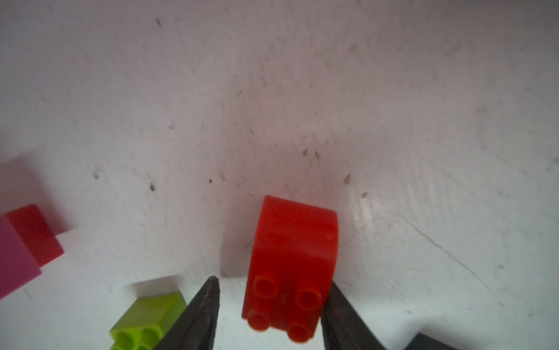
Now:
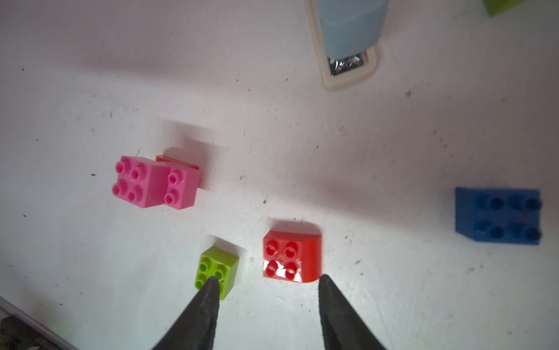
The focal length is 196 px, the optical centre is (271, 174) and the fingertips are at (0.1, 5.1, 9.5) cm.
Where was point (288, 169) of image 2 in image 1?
[147, 107]
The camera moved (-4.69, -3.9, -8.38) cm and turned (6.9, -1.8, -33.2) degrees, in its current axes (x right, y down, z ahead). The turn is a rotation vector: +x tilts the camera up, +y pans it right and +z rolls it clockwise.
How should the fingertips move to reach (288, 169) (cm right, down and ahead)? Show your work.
In image 1: (147, 107)
Lens distortion: small
With the camera's turn undone = (147, 107) rotated by (-6.9, 1.8, 33.2) degrees = (207, 81)
Disparity in y = 81 − 169 = -88 px
Pixels from centre = 81 − 174 = -93 px
Depth = (focal length × move down − pixels from centre × move ahead) / disparity = (196 × (-3.9) − (-93) × (-8.38)) / (-88) = (-764.4 − 779.34) / (-88) = -1543.74 / (-88) = 17.5 cm
Right of the camera = (x − centre x) × depth / focal length = (288 − 271) × 17.5 / 196 = 1.5 cm
Down from the camera = (y − centre y) × depth / focal length = (169 − 174) × 17.5 / 196 = -0.4 cm
Offset = (right, down, depth) − fingertips = (1.5, -0.4, 17.5) − (0.1, 5.1, 9.5) = (1.4, -5.5, 8.0) cm
Is that point where the fingertips would close? no
